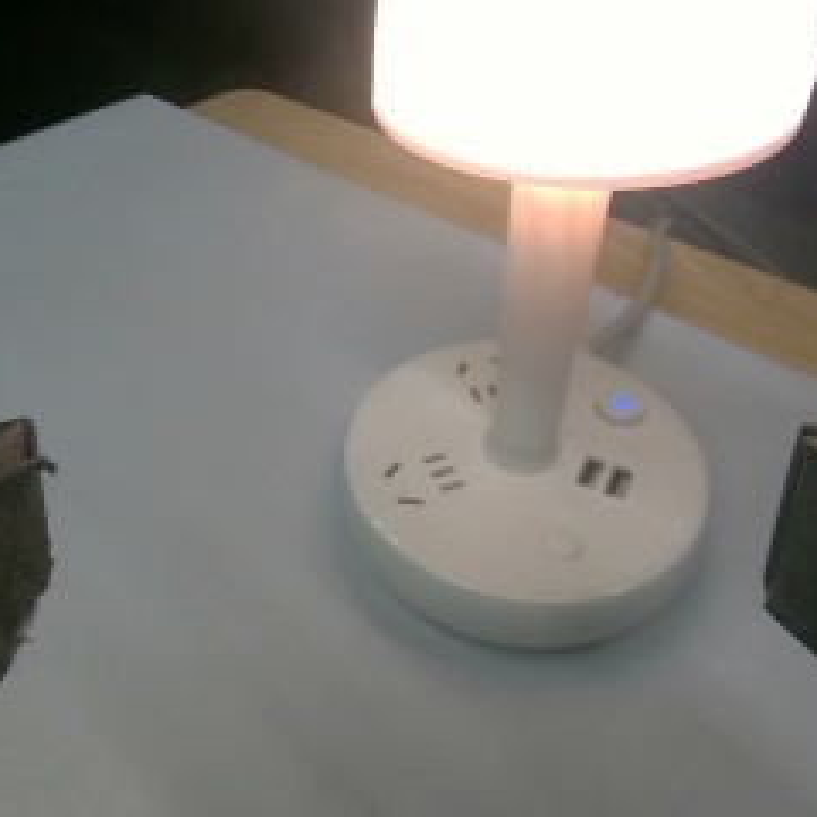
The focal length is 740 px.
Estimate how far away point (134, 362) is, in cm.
32.7
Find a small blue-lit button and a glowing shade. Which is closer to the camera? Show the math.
Small blue-lit button: at (617, 406), depth ≈ 24.9 cm
Glowing shade: at (614, 93), depth ≈ 12.9 cm
Depths: 12.9 < 24.9
Closer: glowing shade
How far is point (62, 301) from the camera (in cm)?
36.5
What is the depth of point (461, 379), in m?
0.264
